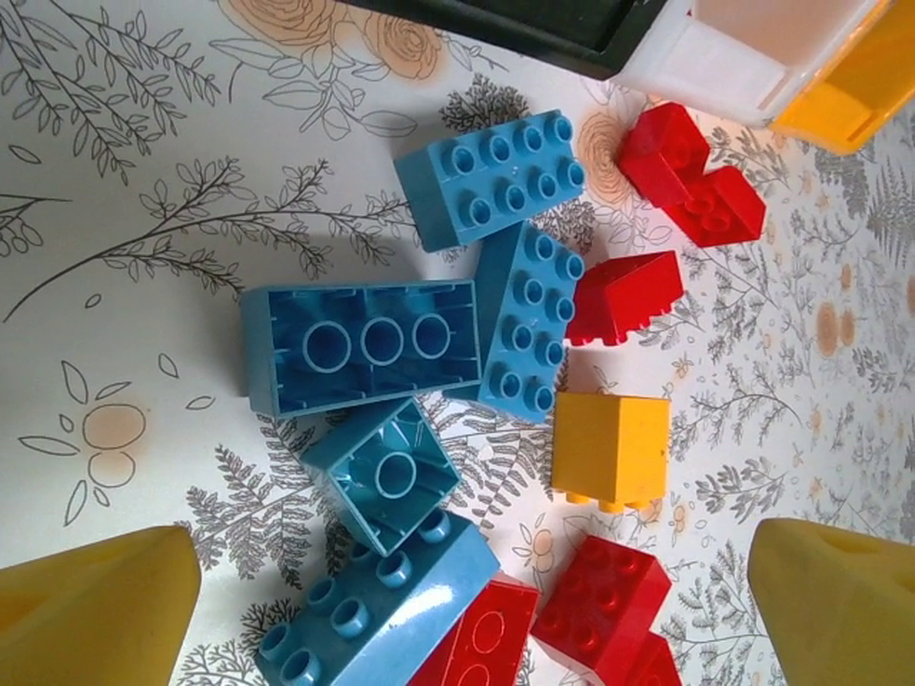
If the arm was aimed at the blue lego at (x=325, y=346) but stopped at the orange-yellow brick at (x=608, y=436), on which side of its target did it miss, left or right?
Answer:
right
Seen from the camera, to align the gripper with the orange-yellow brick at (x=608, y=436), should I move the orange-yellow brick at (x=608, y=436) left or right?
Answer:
left
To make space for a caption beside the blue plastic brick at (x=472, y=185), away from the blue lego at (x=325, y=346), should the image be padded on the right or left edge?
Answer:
right
